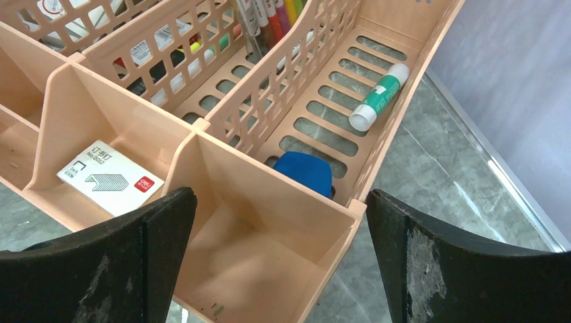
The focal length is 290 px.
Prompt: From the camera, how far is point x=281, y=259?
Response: 19.2 cm

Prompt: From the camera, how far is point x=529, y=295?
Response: 5.2 cm

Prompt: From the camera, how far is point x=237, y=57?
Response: 28.2 cm

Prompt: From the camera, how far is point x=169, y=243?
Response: 12.1 cm

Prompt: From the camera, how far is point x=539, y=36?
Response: 24.4 cm

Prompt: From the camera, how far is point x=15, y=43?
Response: 16.7 cm

